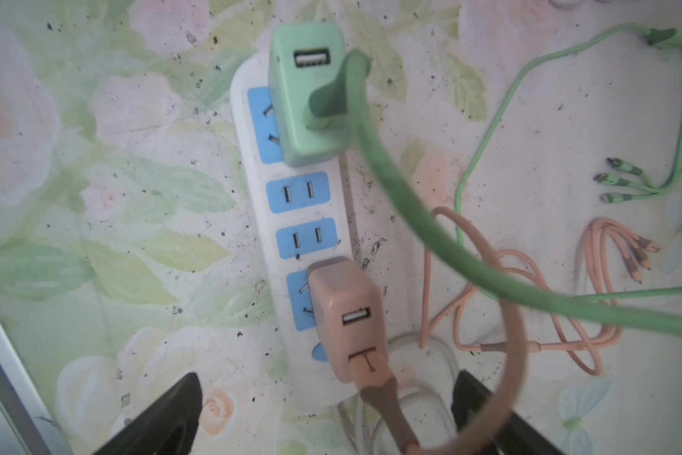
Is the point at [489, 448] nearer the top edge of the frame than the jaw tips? No.
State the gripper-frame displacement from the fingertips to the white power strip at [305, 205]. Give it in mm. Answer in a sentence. It needs 13 mm left, 41 mm up and 68 mm forward.
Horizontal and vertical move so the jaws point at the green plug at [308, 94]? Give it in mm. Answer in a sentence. Shift it 8 mm left and 90 mm up.
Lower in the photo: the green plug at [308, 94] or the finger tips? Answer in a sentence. In the photo, the finger tips appear lower than the green plug at [308, 94].
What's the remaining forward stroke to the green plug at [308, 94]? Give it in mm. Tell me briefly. Approximately 43 mm.
